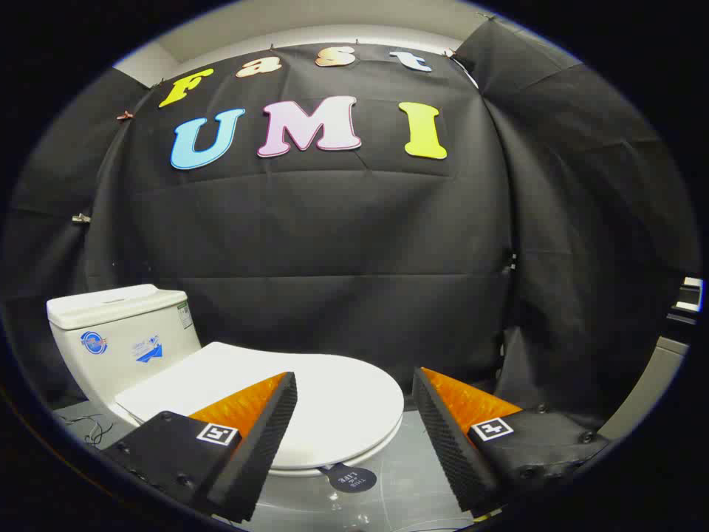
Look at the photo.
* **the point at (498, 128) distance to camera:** 0.74 metres
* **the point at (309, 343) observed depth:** 0.75 metres
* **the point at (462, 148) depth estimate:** 0.77 metres
